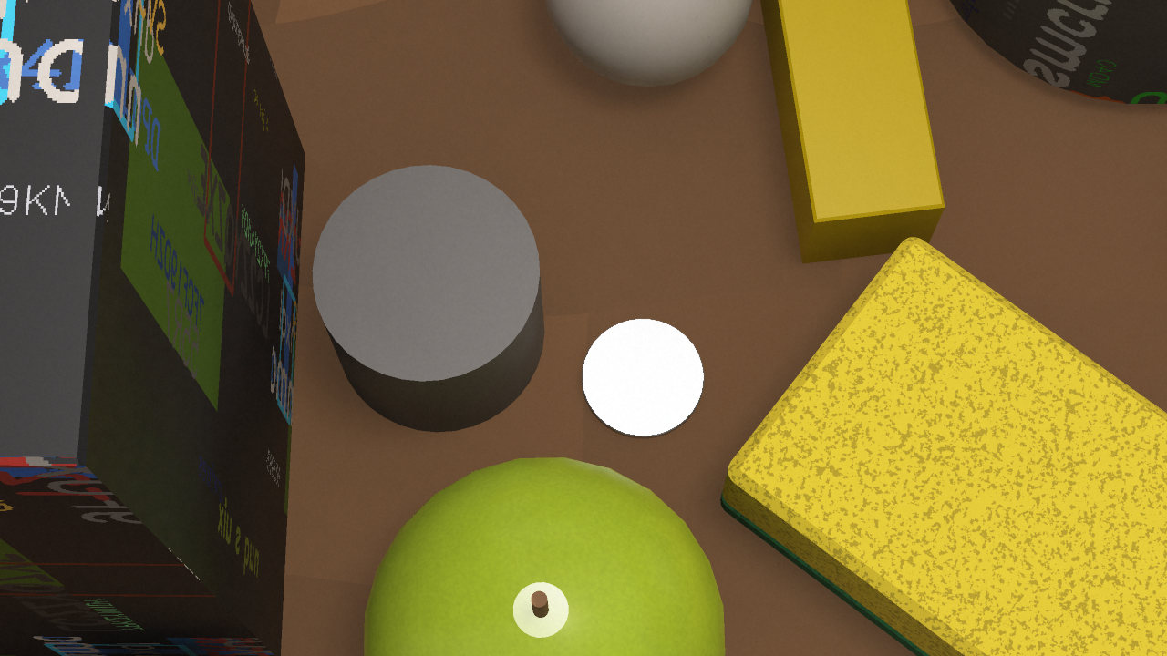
the coin at pixel (643, 378) depth estimate = 40.7 centimeters.
the spot at (959, 580) depth estimate = 37.0 centimeters.
the cylinder at pixel (431, 297) depth estimate = 37.6 centimeters.
the spot at (136, 76) depth estimate = 26.9 centimeters.
the spot at (937, 639) depth estimate = 37.2 centimeters.
the spot at (1075, 519) depth estimate = 37.3 centimeters.
more remote of the spot at (577, 234) and the spot at (8, 502) = The spot at (577, 234).
the spot at (362, 606) camera range = 39.7 centimeters.
